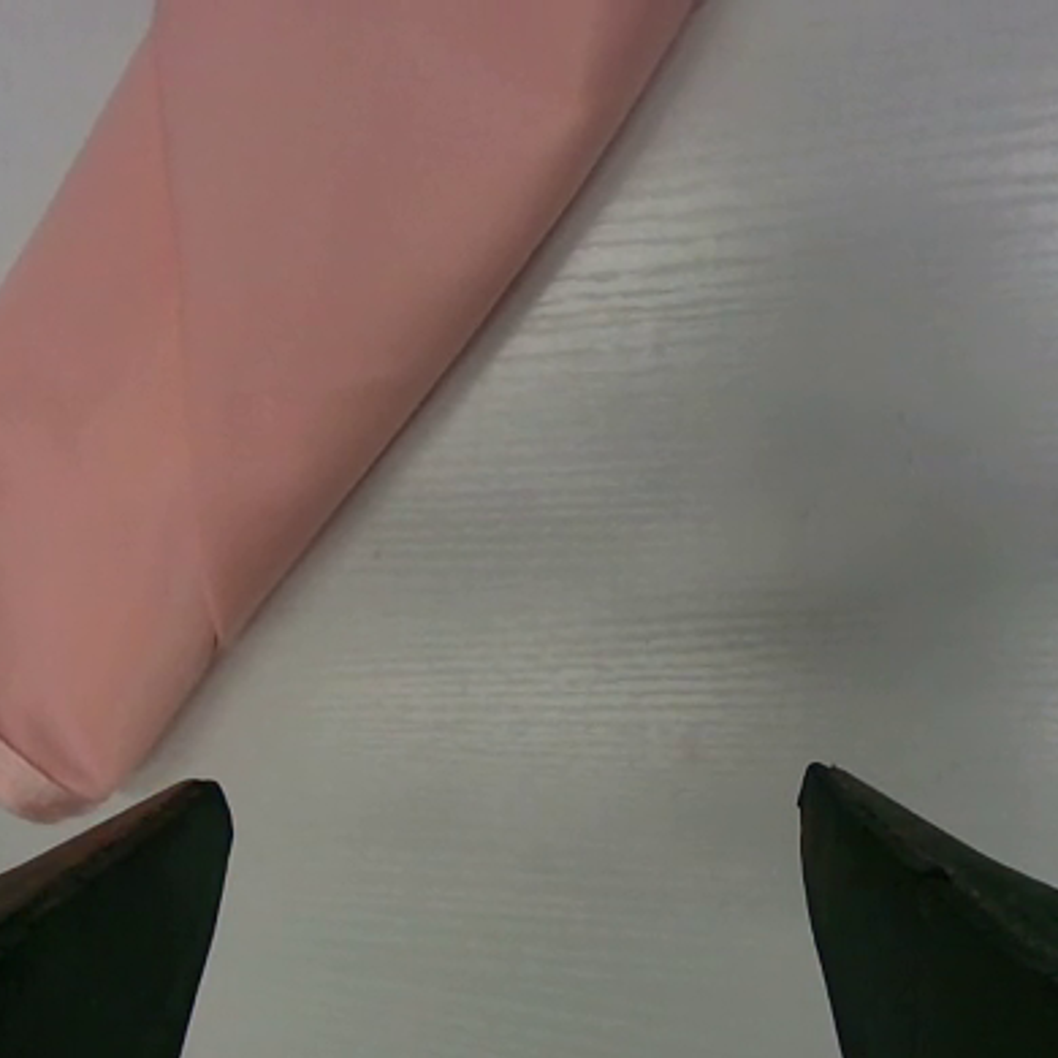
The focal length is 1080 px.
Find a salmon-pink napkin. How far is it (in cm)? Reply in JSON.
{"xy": [310, 188], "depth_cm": 19.0}
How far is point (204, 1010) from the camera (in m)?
0.315
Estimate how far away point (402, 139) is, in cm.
18.2
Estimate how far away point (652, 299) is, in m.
0.204
